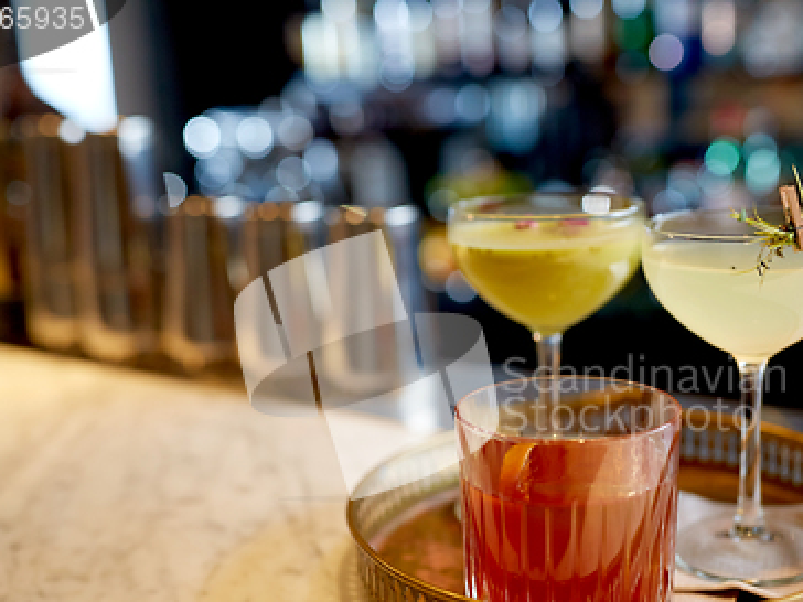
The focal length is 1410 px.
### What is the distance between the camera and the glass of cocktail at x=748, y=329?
70.3 cm

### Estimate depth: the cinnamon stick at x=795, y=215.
64.0 cm

